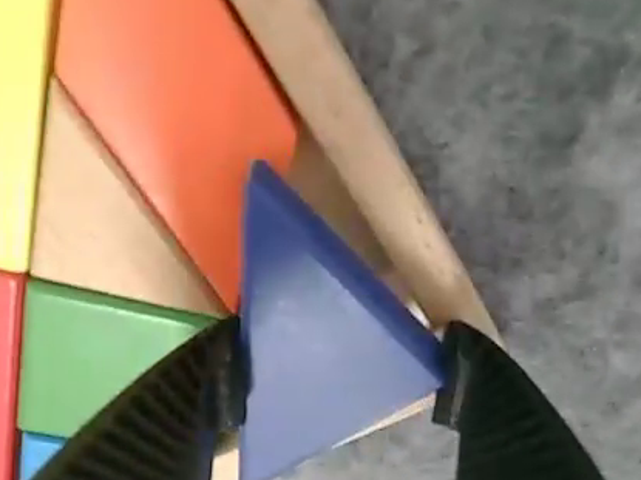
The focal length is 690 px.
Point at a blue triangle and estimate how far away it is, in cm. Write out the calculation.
Pixel: (311, 327)
Edges: (241, 326), (425, 328)
Size in pixels = √((425 - 241)² + (328 - 326)²) = 184 px
Actual size ≈ 3.0 cm
Depth = focal length × actual size / size in pixels = 690 × 3.0 / 184 = 11.2 cm
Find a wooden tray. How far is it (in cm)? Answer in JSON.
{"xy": [348, 125], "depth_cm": 10.2}
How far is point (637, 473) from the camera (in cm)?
15.1
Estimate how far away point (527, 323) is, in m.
0.13
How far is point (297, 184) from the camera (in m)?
0.11
